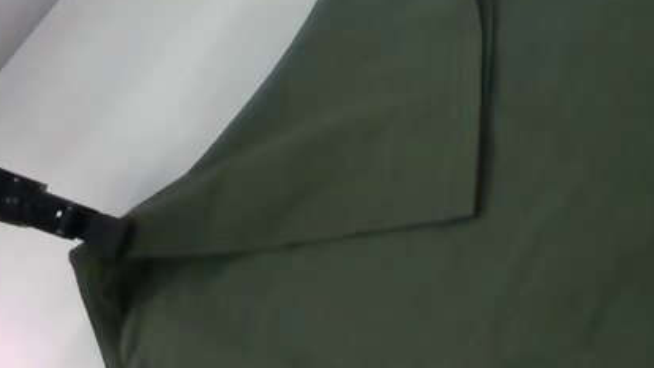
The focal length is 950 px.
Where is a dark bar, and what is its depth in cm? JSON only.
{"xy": [98, 229], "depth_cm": 49.9}
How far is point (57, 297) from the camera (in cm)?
57.8
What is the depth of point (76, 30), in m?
0.759
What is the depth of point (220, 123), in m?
0.576
